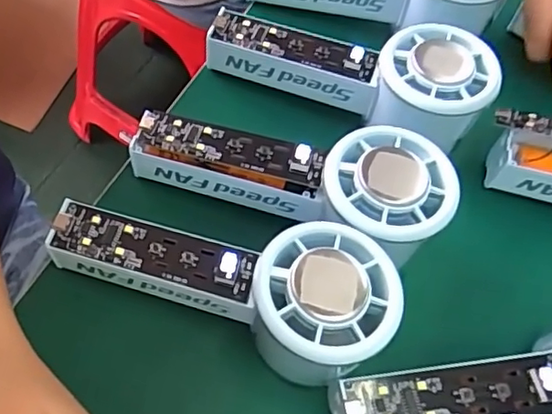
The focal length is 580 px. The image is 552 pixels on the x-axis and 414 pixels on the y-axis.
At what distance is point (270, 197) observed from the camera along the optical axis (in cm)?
28.5

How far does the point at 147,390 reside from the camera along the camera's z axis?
0.909ft

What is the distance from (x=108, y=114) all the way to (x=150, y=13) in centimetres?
29.2

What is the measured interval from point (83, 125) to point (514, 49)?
0.880 meters

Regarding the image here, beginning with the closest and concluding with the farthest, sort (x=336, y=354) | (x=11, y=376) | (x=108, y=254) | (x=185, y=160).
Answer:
1. (x=11, y=376)
2. (x=336, y=354)
3. (x=108, y=254)
4. (x=185, y=160)

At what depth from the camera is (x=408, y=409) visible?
0.824 ft

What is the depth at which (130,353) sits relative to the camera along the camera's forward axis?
280 mm

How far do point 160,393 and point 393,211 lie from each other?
137mm

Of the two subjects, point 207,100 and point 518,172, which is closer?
point 518,172

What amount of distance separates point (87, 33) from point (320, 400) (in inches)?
30.64

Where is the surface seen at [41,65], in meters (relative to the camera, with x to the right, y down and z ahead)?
(-0.615, -0.369, 1.397)

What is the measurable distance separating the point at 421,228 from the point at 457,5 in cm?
15.3

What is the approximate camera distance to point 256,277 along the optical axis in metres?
0.241

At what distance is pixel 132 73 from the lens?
122.8cm

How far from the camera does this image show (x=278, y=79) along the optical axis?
13.09 inches

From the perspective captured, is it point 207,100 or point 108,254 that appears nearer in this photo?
point 108,254

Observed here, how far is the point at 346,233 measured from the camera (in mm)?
250

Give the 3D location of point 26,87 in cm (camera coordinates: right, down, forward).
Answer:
(-67.0, -31.9, 142.5)

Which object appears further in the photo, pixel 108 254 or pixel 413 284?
pixel 413 284

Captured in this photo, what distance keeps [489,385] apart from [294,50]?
0.187 metres

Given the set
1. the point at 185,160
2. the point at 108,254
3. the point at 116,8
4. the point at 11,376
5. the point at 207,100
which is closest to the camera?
the point at 11,376

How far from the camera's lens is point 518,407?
257 mm

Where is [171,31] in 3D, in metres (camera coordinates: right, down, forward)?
(-0.152, -0.249, 0.785)
